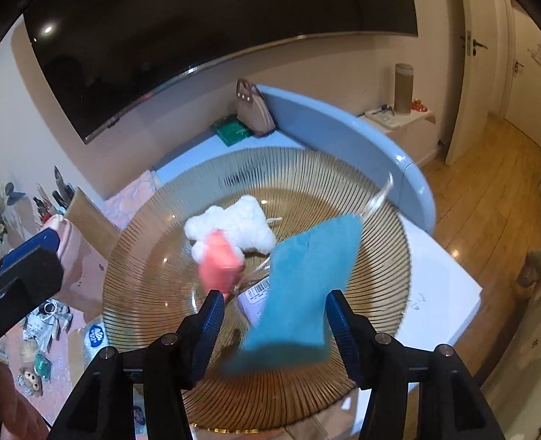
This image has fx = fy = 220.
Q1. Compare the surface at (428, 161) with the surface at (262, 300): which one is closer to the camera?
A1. The surface at (262, 300).

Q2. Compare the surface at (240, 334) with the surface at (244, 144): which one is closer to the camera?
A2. The surface at (240, 334).

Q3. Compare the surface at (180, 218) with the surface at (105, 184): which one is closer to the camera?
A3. The surface at (180, 218).

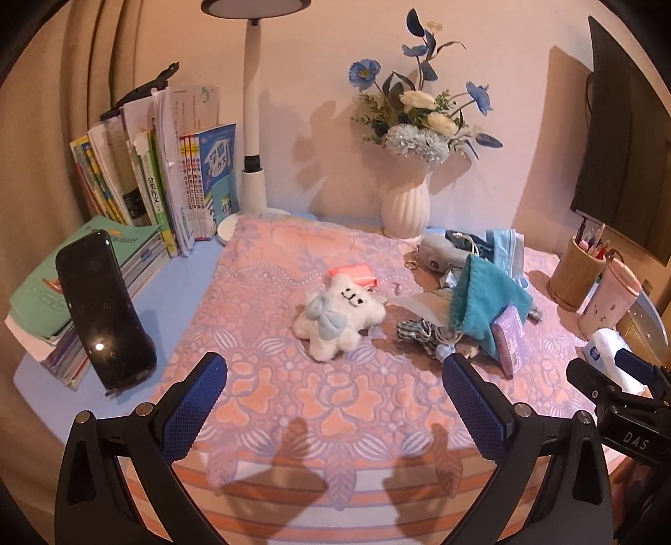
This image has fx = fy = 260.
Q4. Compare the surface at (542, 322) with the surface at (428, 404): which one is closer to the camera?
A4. The surface at (428, 404).

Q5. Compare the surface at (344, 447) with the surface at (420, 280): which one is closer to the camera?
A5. The surface at (344, 447).

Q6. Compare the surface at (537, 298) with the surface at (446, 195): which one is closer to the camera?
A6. The surface at (537, 298).

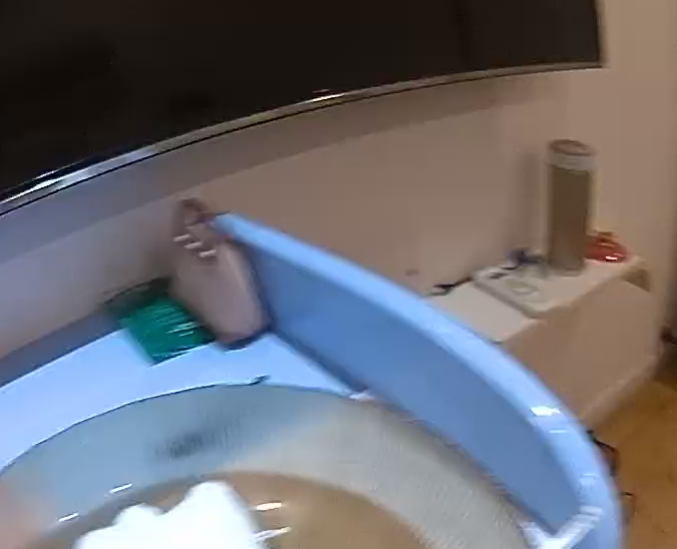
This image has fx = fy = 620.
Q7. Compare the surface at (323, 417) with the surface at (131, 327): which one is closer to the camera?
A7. The surface at (323, 417).

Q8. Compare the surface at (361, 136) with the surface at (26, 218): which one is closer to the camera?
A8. The surface at (26, 218).

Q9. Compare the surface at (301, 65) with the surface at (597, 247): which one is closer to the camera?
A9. The surface at (301, 65).

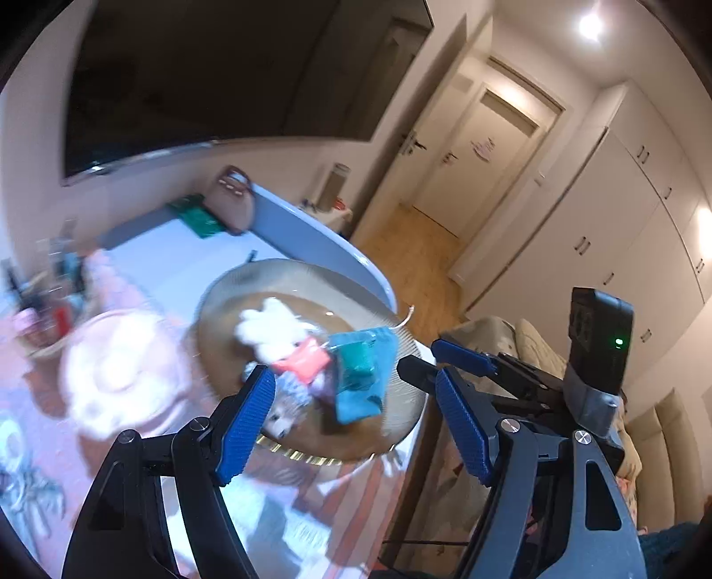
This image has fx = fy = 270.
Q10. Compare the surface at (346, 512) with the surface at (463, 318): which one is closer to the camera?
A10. The surface at (346, 512).

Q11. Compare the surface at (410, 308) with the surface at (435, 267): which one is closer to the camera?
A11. The surface at (410, 308).

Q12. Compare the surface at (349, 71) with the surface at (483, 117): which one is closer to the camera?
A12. The surface at (349, 71).

